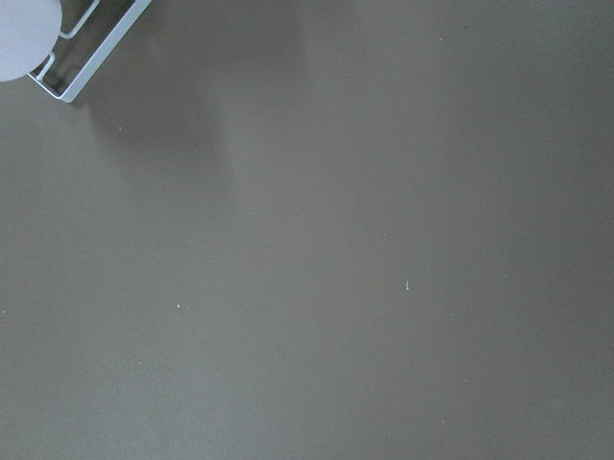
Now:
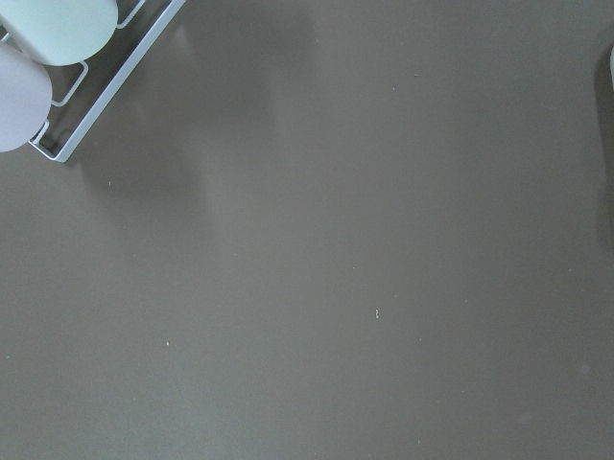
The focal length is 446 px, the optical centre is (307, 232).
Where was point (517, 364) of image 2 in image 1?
[553, 346]
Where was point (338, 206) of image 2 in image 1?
[371, 166]
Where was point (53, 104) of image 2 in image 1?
[60, 36]
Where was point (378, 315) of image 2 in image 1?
[407, 287]
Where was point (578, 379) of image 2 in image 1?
out of view
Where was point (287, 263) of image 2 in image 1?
[312, 225]
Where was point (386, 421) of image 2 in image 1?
[408, 398]
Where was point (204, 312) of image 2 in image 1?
[219, 275]
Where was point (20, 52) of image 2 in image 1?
out of view
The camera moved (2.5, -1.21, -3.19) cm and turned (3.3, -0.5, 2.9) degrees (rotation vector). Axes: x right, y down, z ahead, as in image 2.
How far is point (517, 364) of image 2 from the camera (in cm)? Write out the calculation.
In image 1: (553, 346)
Lens distortion: small
With the camera's turn undone = (553, 346) rotated by (-3.3, 0.5, -2.9) degrees = (568, 361)
Disparity in x = 568 - 517 = 51 px
Pixels from centre = 568 - 307 = 261 px
Depth = (focal length * move right - pixels from centre * move ahead) / disparity = (446 * 2.5 - 261 * (-3.19)) / 51 = (1115 - (-832.59)) / 51 = 1947.59 / 51 = 38.2 cm
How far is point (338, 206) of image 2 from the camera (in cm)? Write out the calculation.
In image 1: (371, 166)
Lens distortion: small
With the camera's turn undone = (371, 166) rotated by (-3.3, 0.5, -2.9) degrees = (372, 189)
Disparity in x = 372 - 338 = 34 px
Pixels from centre = 372 - 307 = 65 px
Depth = (focal length * move right - pixels from centre * move ahead) / disparity = (446 * 2.5 - 65 * (-3.19)) / 34 = (1115 - (-207.35)) / 34 = 1322.35 / 34 = 38.9 cm
